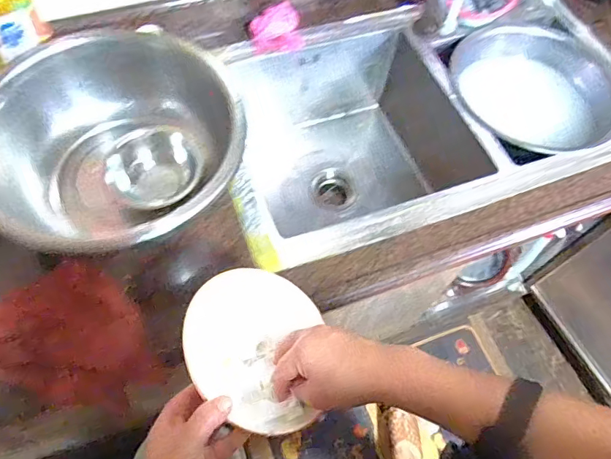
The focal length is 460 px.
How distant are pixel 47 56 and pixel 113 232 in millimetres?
263

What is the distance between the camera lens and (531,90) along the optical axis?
105.6cm

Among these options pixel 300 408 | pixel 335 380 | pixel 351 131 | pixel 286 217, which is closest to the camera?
pixel 335 380

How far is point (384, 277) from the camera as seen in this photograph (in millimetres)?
701

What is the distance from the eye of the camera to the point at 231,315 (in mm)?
486

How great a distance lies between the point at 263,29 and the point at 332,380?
769 mm

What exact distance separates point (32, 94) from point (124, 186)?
0.17m

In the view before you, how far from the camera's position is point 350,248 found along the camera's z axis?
2.379 ft

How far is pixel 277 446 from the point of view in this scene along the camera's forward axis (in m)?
1.28

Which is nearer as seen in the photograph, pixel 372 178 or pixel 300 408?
pixel 300 408

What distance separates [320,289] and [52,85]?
492 millimetres

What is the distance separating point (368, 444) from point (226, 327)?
1014 millimetres

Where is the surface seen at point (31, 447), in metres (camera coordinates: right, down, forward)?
(-0.645, 0.513, 1.031)

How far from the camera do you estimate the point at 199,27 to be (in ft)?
3.10

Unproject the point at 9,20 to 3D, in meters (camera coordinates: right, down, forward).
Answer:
(-0.449, -0.315, 0.705)

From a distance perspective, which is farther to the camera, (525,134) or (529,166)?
(525,134)

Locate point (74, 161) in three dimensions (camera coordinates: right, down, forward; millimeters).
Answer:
(-373, -109, 737)

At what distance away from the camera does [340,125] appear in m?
1.15

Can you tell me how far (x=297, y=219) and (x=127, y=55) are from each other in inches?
18.68

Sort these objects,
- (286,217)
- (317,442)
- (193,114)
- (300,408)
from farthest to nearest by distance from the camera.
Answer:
(317,442) > (286,217) > (193,114) > (300,408)

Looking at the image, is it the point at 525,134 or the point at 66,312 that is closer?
the point at 66,312

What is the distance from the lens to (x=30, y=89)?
652 mm

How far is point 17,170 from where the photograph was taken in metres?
0.66
